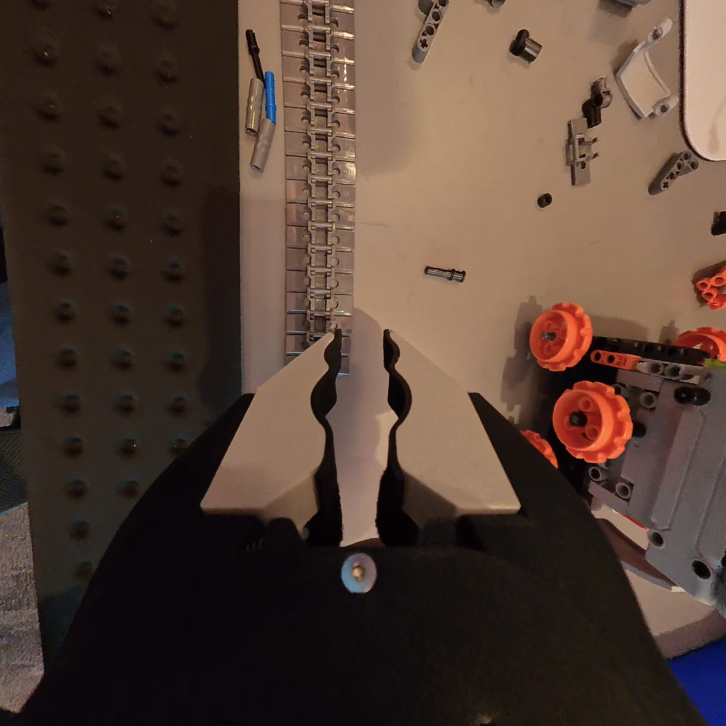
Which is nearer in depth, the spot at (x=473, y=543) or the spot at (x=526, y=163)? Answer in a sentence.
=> When the spot at (x=473, y=543) and the spot at (x=526, y=163) are compared by distance to the camera, the closer is the spot at (x=473, y=543).
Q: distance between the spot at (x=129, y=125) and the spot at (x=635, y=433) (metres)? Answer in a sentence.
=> Between the spot at (x=129, y=125) and the spot at (x=635, y=433), the distance is 0.275 meters.
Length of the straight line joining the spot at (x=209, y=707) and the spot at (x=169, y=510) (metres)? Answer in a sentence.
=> distance from the spot at (x=209, y=707) to the spot at (x=169, y=510) is roughly 0.034 meters
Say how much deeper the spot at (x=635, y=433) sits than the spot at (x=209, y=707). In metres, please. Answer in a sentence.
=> Subtracting the depth of the spot at (x=209, y=707) from that of the spot at (x=635, y=433) gives 0.111 meters.
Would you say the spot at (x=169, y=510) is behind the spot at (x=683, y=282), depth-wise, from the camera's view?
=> No
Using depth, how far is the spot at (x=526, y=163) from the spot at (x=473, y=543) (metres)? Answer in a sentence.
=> The vector from the spot at (x=526, y=163) to the spot at (x=473, y=543) has a length of 0.221 meters.
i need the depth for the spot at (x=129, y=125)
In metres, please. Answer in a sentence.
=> Seen from the camera, the spot at (x=129, y=125) lies at a depth of 0.135 meters.
